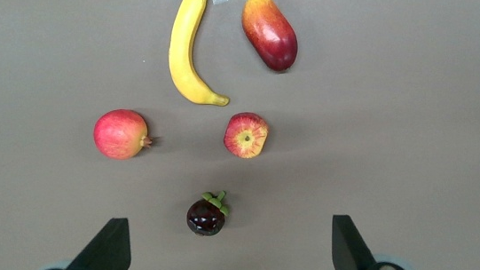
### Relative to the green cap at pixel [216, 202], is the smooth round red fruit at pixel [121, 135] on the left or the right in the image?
left

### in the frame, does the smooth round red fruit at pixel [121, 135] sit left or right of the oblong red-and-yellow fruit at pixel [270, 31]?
left

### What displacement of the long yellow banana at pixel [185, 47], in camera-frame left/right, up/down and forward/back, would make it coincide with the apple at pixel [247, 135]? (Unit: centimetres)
right: 9.3 centimetres, down: 13.2 centimetres, back: 1.2 centimetres

